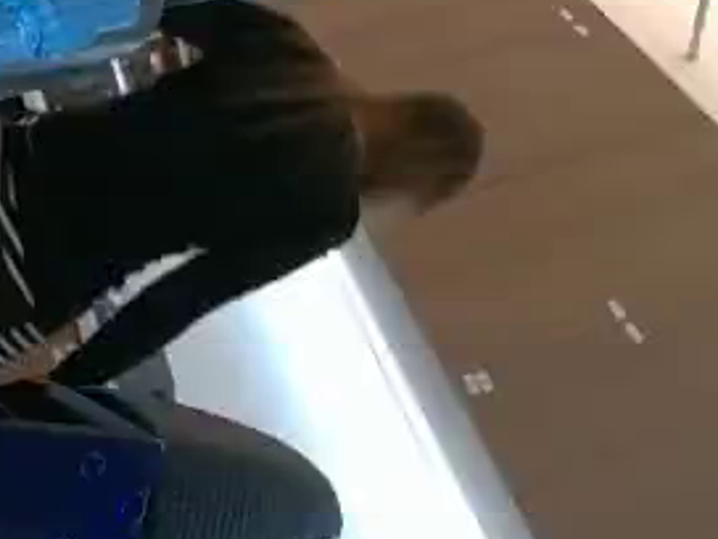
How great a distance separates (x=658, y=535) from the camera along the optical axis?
2.020 m

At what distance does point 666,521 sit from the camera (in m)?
2.035

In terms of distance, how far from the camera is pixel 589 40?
303.9 centimetres

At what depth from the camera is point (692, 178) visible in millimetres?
2646
